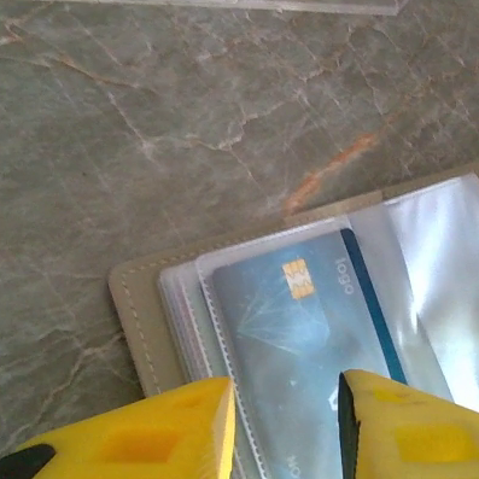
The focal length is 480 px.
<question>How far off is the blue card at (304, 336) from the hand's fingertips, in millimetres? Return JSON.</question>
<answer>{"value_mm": 44}</answer>
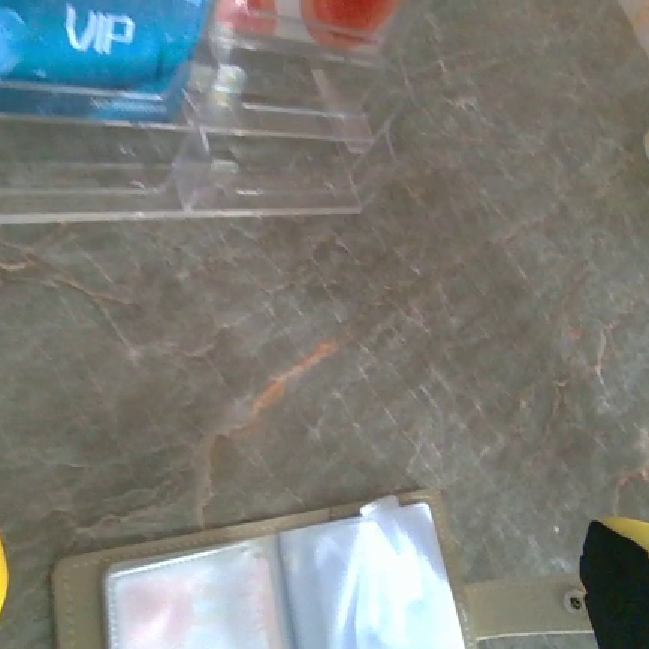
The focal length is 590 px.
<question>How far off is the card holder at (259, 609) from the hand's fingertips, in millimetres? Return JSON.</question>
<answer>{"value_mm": 117}</answer>
